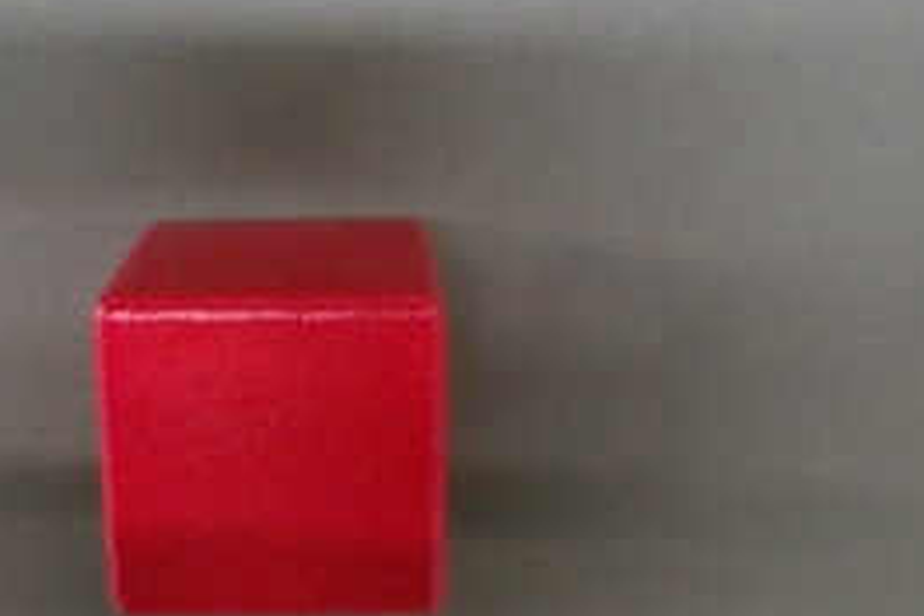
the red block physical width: 4.9 cm
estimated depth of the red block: 19.2 cm
